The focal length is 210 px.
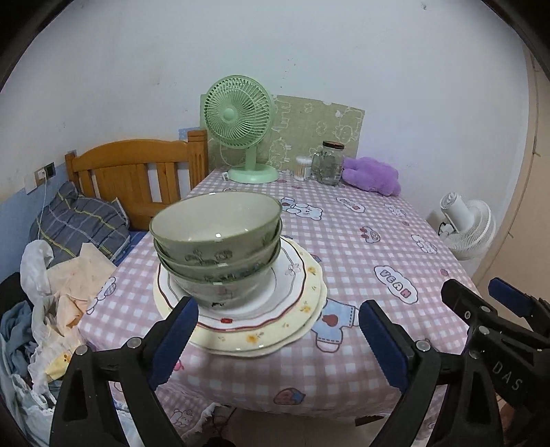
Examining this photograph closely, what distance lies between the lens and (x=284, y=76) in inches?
22.08

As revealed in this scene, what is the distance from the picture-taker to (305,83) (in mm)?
570

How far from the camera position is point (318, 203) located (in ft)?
1.748

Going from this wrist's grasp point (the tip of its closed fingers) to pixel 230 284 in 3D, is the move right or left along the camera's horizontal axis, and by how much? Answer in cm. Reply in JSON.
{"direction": "left", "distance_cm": 3.7}

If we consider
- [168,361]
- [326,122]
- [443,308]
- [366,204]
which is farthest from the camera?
[326,122]

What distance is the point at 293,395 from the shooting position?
170mm

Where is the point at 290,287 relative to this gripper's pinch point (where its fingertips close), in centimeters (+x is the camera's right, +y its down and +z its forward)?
(1.6, 1.8, 10.3)

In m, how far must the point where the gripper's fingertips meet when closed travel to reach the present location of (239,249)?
0.046

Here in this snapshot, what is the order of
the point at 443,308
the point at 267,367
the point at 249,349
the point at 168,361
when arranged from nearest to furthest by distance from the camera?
the point at 168,361, the point at 249,349, the point at 267,367, the point at 443,308

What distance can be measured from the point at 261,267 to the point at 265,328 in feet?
0.204

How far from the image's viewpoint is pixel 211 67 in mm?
539

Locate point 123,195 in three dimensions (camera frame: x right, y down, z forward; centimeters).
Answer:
(-75.3, -22.1, 82.0)

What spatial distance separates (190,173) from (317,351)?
0.759 meters

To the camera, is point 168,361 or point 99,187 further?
point 99,187

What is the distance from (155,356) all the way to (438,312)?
37.5 cm

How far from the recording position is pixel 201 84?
0.576 m

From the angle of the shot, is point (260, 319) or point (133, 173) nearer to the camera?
point (260, 319)

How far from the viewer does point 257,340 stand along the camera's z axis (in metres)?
0.179

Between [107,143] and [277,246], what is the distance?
1.029 meters

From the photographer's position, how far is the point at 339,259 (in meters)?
0.354

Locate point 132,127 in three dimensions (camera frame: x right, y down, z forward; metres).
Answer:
(-0.622, -0.485, 0.657)

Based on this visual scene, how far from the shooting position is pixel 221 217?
24.2cm

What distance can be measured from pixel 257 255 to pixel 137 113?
2.995 ft

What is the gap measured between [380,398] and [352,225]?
36.9 centimetres

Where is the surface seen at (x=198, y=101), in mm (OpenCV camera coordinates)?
(-288, -510, 615)

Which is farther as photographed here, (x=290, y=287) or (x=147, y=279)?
(x=147, y=279)

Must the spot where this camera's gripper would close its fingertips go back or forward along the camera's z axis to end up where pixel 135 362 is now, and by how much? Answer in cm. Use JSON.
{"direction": "back", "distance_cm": 7.7}
